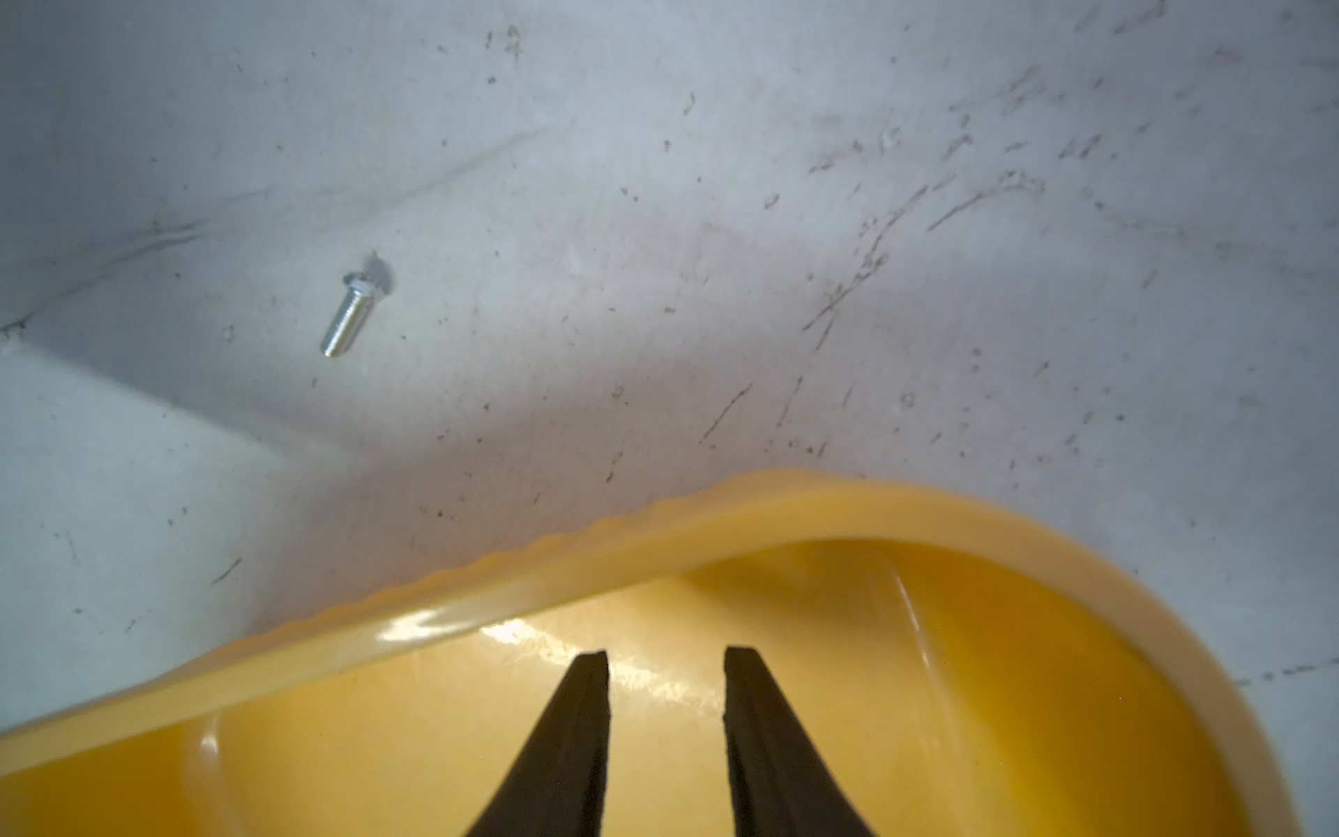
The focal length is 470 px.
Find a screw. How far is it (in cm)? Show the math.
Position in the image: (360, 298)
Endpoints: (336, 356), (364, 274)
Span in the image = sqrt((364 - 336)**2 + (356 - 274)**2) = 87 px
Real span ~ 2.3 cm
Distance from the camera = focal length * real span / span in the image = 470 * 2.3 / 87 = 12.4 cm
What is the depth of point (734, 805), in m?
0.087
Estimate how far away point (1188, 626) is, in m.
0.115
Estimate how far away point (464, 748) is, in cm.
13.4
